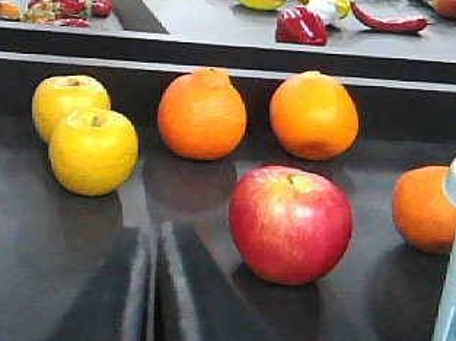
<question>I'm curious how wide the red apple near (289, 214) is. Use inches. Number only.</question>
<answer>3.8</answer>
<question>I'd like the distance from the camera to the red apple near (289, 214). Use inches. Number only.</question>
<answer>21.7</answer>
